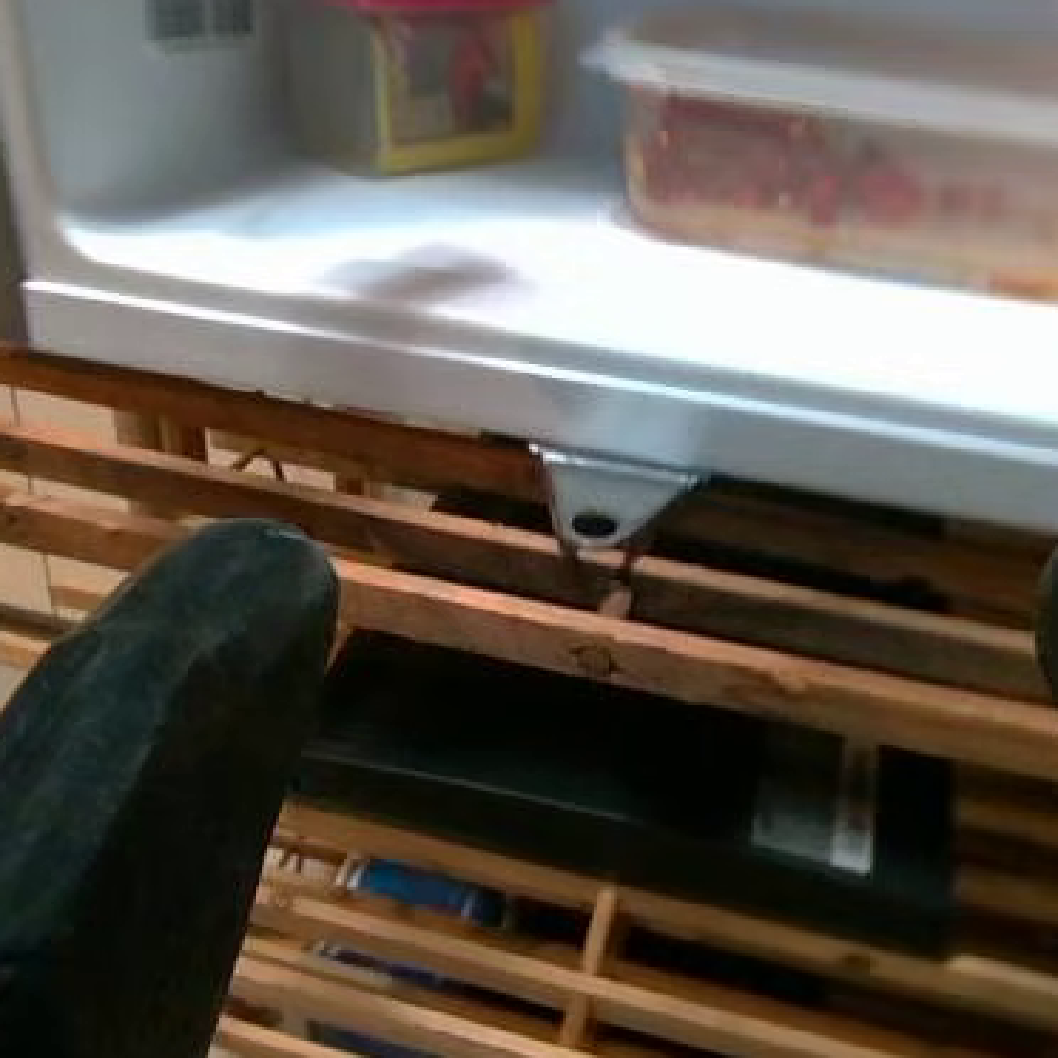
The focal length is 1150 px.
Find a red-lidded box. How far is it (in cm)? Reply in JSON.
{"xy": [413, 52], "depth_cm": 40.7}
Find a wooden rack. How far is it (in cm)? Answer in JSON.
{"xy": [544, 638], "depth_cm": 27.3}
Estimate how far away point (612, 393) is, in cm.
31.4
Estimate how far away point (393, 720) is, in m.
0.441
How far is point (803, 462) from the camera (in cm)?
30.9
